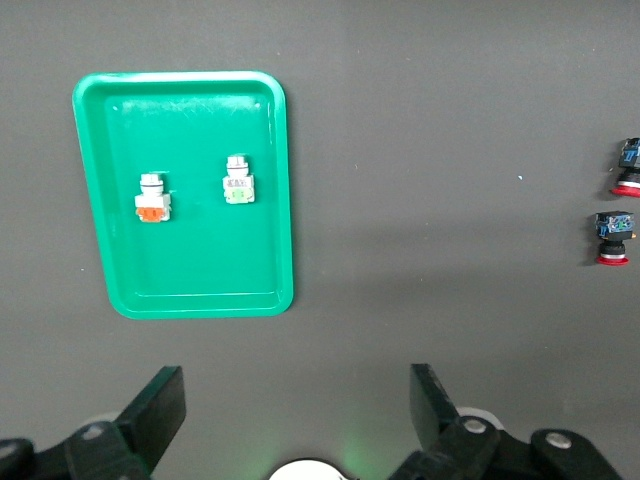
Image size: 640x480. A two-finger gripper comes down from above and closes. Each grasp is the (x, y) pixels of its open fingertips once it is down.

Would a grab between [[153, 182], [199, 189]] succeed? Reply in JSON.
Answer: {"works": false, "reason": "finger_hits_object"}

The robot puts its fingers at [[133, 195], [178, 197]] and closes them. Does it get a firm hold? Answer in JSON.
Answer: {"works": true}

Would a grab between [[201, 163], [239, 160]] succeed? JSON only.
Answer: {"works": false, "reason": "finger_hits_object"}

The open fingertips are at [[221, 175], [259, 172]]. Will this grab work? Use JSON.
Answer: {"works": true}

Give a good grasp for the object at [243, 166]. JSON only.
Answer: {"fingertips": [[219, 178], [261, 177]]}

